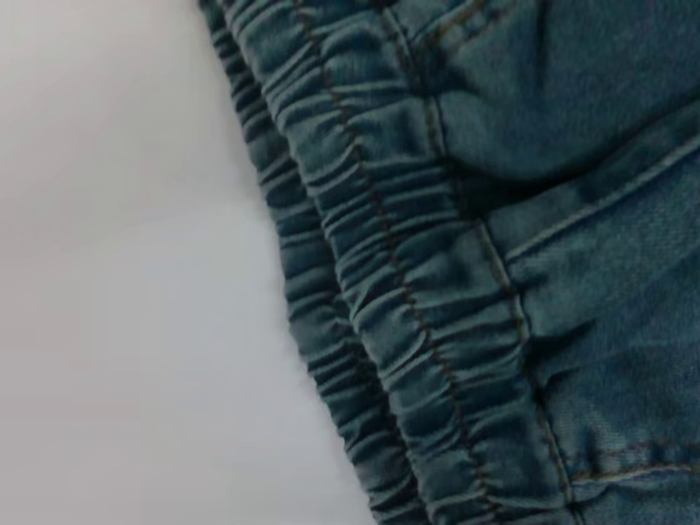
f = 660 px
What depth does the camera see the spot at (181, 201) at (cm)? Answer: about 20.7 centimetres
is the spot at (614, 133) closer than 8.7 centimetres to the camera
Yes or no? Answer: no
How far is it from the spot at (620, 194) over to the spot at (181, 201) (cm)? Answer: about 12.6 centimetres
How far back from the lens is the spot at (514, 177) (cm)? Answer: about 18.5 centimetres
Tell me the distance from the camera to the spot at (222, 163). Measure in cm. Answer: about 20.5 centimetres
I'm trying to tell which is farther from the camera, the spot at (223, 469) or the spot at (620, 194). Answer: the spot at (223, 469)
